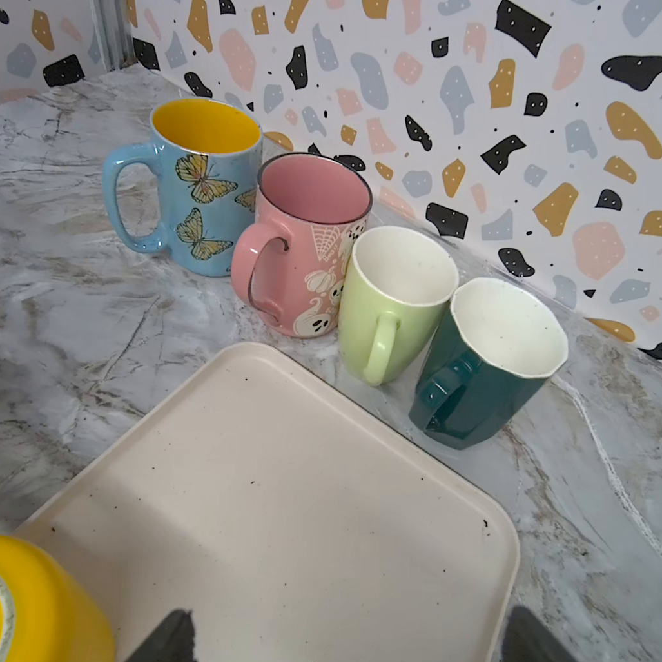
which way must the blue butterfly mug located at column 220, row 130 travel sideways to end up centred in the photo?
right
Considering only down and up in the image, which one backs the gripper off from the blue butterfly mug located at column 220, row 130?
down
Ignoring left and right, is the tray located at column 263, row 511 up or down from the red mug located at column 314, row 200 in the picture?
down
Looking at the image, are the gripper's fingertips to the left or to the right of the red mug located at column 314, row 200?
right
